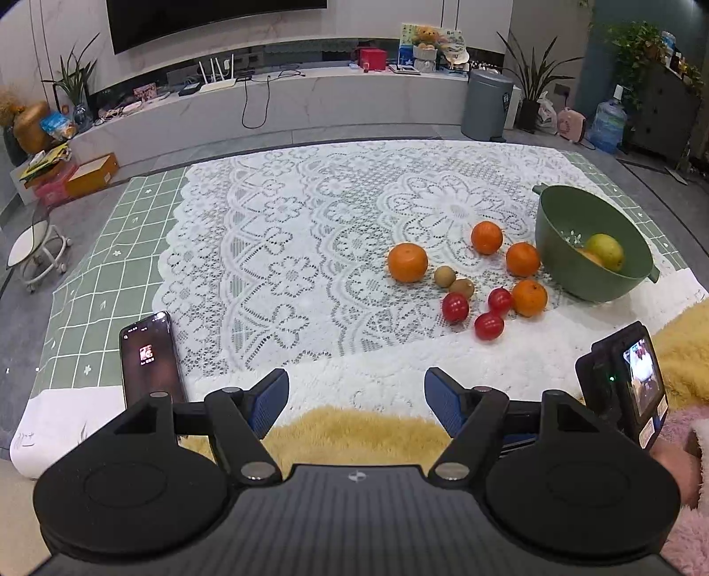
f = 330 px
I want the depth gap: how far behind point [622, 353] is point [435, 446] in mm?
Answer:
79 mm.
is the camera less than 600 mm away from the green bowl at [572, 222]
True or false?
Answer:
True.
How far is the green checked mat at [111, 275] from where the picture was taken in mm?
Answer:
386 mm.
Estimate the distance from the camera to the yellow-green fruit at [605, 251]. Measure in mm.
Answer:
364 mm.
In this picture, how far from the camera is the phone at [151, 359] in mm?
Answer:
301 mm.
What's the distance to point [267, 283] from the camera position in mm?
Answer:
384 mm.
